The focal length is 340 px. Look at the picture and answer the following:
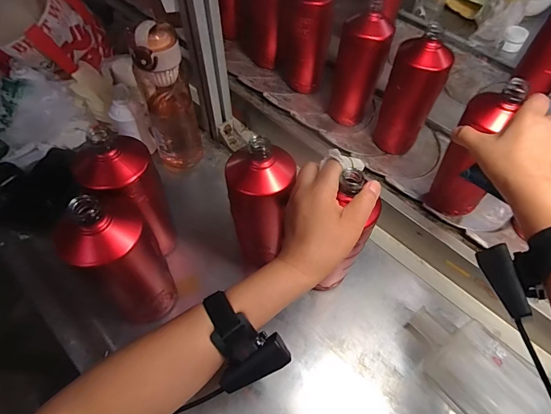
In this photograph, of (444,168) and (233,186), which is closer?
(233,186)

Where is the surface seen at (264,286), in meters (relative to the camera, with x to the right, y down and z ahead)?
(-0.010, 0.075, 0.324)

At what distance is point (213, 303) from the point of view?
1.068ft

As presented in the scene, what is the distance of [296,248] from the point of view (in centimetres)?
33.7

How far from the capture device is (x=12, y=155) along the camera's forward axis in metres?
0.626

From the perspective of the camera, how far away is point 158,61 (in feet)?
1.559

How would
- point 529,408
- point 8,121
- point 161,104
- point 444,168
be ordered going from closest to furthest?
point 529,408 < point 444,168 < point 161,104 < point 8,121

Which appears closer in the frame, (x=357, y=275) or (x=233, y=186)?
(x=233, y=186)

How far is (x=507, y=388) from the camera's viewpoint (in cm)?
39.4

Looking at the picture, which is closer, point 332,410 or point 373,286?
point 332,410

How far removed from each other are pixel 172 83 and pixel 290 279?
360 mm

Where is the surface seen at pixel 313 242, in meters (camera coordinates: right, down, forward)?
(0.037, 0.034, 0.330)

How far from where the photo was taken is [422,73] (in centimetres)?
51.2

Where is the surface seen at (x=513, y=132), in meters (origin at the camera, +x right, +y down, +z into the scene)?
(0.257, -0.080, 0.362)

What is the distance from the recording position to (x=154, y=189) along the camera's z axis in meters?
0.430

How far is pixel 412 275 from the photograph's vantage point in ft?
1.712

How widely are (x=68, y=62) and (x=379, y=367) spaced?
0.744m

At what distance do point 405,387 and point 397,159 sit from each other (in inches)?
15.02

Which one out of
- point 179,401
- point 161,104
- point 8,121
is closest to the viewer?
point 179,401

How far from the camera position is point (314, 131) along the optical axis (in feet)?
2.143

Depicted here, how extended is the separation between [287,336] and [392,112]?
398 mm

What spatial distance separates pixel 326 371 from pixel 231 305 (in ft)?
0.656

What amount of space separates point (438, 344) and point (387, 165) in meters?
0.312
